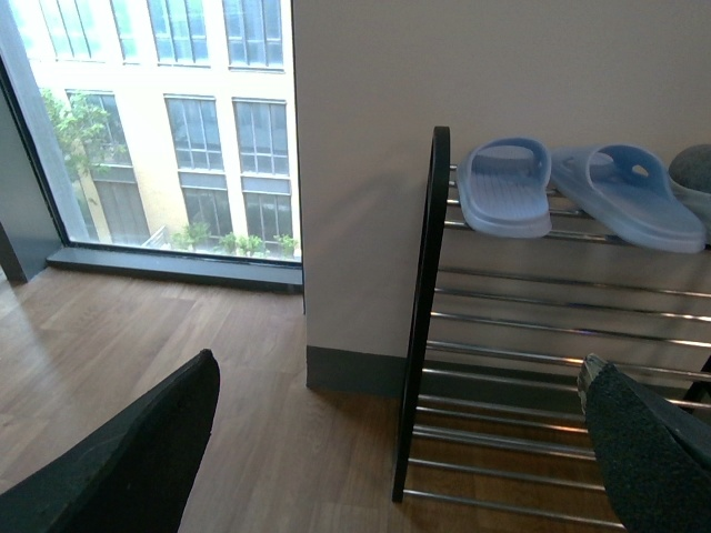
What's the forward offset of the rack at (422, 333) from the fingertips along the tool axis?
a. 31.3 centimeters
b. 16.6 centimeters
a.
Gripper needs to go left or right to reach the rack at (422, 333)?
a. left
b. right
b.
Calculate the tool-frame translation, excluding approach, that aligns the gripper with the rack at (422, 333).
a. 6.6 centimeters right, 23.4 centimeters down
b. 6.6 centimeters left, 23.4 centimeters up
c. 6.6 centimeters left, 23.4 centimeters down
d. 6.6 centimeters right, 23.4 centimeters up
a.
